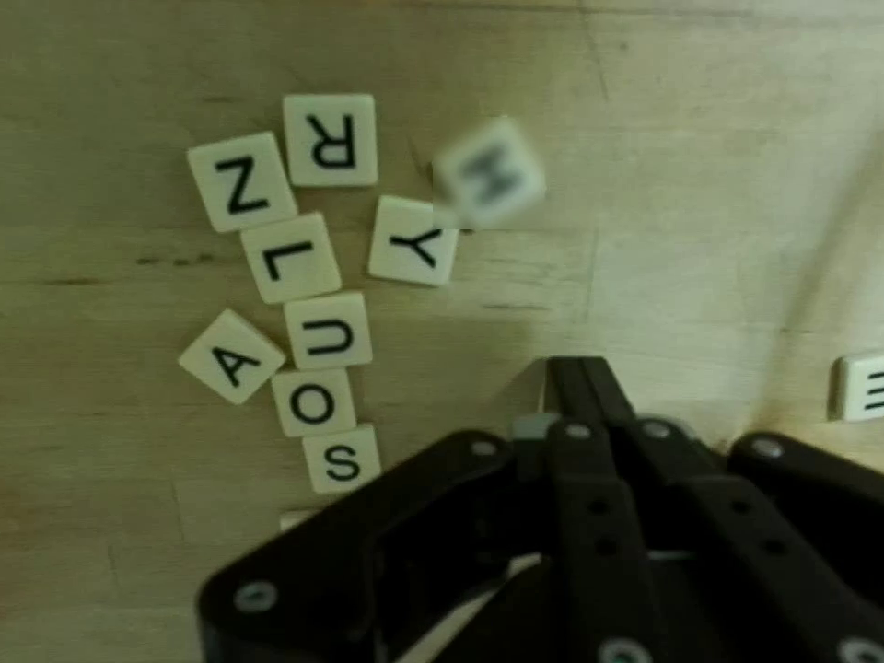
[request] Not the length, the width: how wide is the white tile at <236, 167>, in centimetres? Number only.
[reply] 1.9
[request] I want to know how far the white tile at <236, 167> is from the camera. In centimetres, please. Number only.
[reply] 14.3
